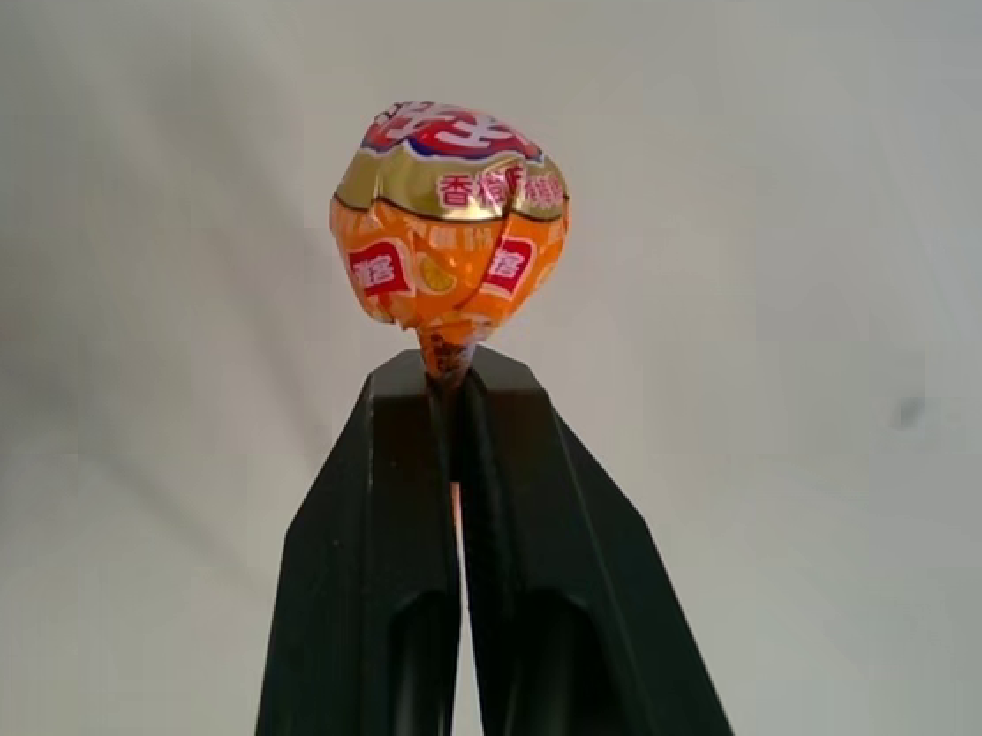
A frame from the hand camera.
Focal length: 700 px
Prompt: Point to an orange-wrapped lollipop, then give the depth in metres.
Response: (449, 237), 0.079 m

